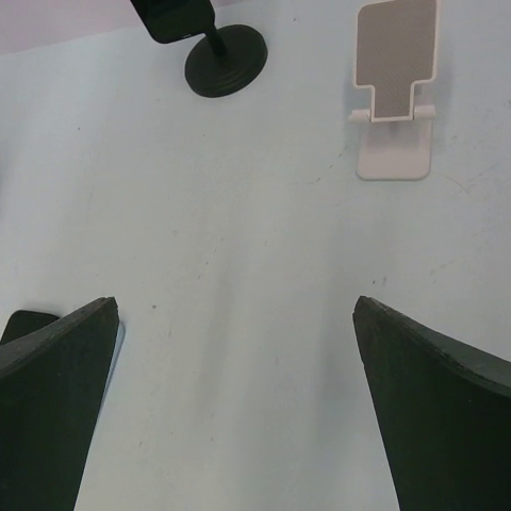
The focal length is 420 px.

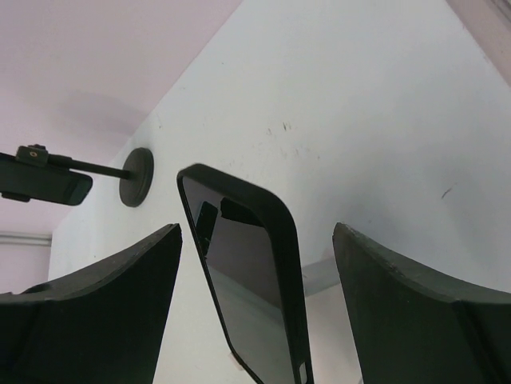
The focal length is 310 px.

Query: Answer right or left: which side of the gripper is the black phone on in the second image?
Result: left
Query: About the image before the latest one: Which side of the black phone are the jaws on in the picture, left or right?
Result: right
